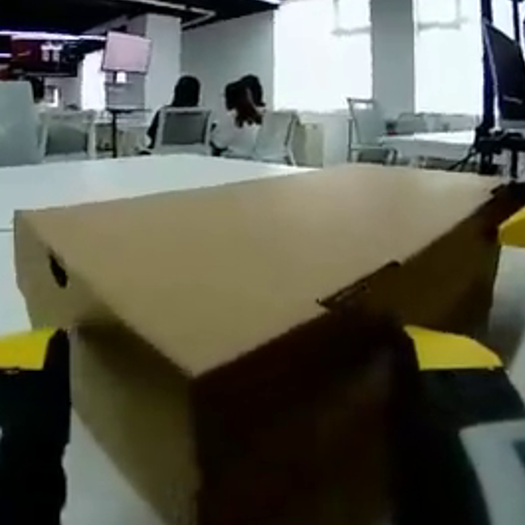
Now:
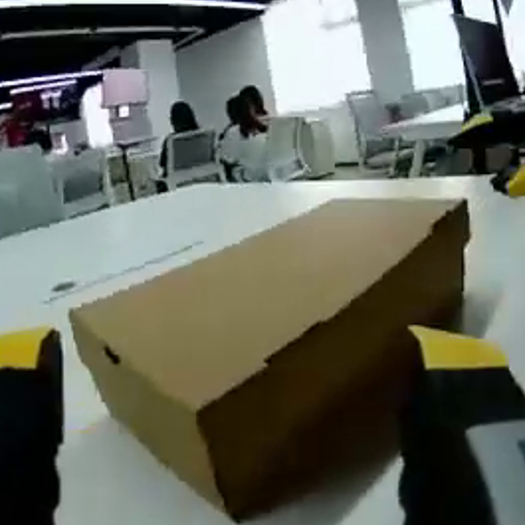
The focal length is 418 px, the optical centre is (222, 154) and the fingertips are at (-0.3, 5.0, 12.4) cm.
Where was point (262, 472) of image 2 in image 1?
[260, 496]
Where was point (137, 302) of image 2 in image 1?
[105, 220]
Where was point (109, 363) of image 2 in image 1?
[53, 282]
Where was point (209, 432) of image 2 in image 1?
[198, 426]
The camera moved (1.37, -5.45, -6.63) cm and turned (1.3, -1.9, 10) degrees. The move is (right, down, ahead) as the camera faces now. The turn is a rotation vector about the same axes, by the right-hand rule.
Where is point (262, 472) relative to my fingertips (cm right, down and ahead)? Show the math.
Same point in image 1: (260, 496)
Lens distortion: too large to triangulate
Estimated depth ~ 16.2 cm
Right of the camera ~ 2.0 cm
Down from the camera ~ 15.8 cm
From the fingertips = (right, down, depth) - fingertips = (2.0, 15.8, 16.2) - (-0.3, 5.0, 12.4) = (2.3, 10.8, 3.8) cm
Between the fingers? no
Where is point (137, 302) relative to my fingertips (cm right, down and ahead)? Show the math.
Same point in image 1: (105, 220)
Lens distortion: too large to triangulate
Estimated depth ~ 25.7 cm
Right of the camera ~ -5.5 cm
Down from the camera ~ 9.7 cm
From the fingertips = (right, down, depth) - fingertips = (-5.5, 9.7, 25.7) - (-0.3, 5.0, 12.4) = (-5.2, 4.7, 13.3) cm
Between the fingers? no
